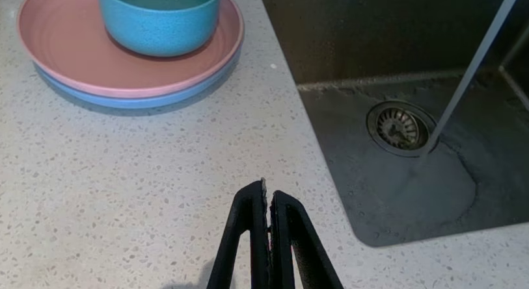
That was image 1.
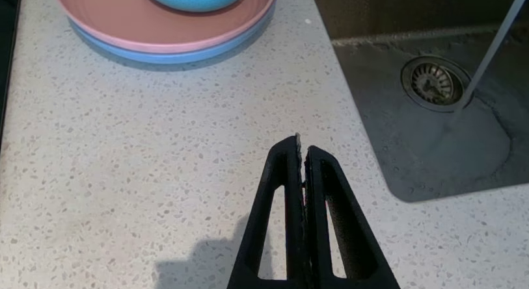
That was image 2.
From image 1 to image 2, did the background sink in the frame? no
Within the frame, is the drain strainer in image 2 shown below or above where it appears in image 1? above
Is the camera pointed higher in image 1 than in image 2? yes
